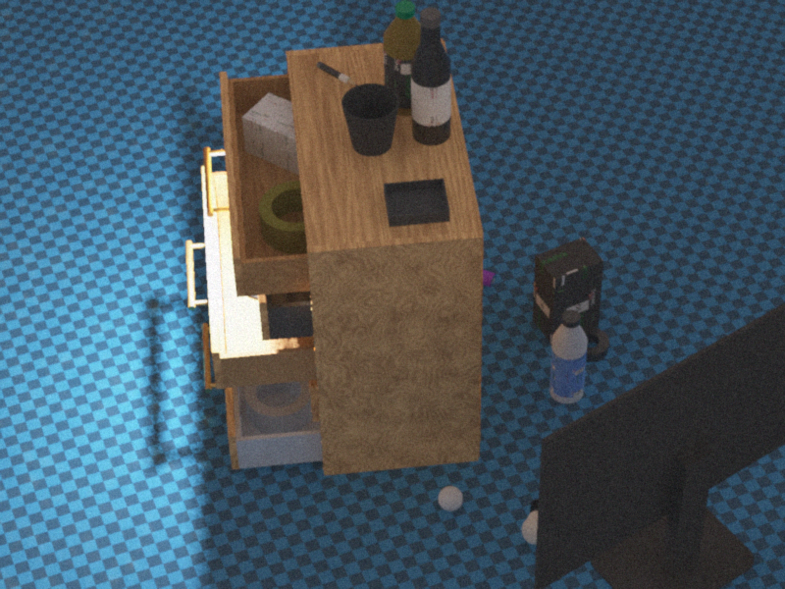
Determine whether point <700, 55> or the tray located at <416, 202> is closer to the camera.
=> tray located at <416, 202>
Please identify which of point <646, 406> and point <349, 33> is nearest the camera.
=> point <646, 406>
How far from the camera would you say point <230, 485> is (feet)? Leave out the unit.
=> 10.5
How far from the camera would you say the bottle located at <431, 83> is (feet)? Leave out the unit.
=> 9.5
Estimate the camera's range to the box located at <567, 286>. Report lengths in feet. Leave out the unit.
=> 10.8
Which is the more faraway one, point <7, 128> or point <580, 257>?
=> point <7, 128>
